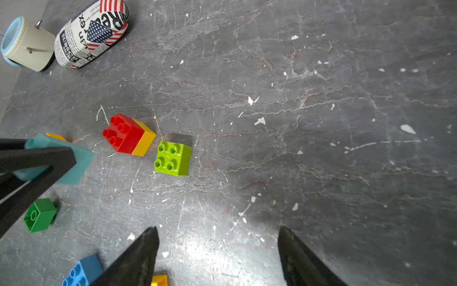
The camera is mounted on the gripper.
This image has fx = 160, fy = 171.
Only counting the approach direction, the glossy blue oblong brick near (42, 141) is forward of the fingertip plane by 5 cm.
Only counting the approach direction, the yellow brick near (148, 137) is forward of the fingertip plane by 12 cm.
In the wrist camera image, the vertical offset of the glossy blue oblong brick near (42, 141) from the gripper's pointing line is 3 cm up.
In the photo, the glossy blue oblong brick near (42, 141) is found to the left of the gripper.
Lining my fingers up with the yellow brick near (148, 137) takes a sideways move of 9 cm left.
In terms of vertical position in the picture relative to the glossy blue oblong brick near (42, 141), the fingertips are further down.
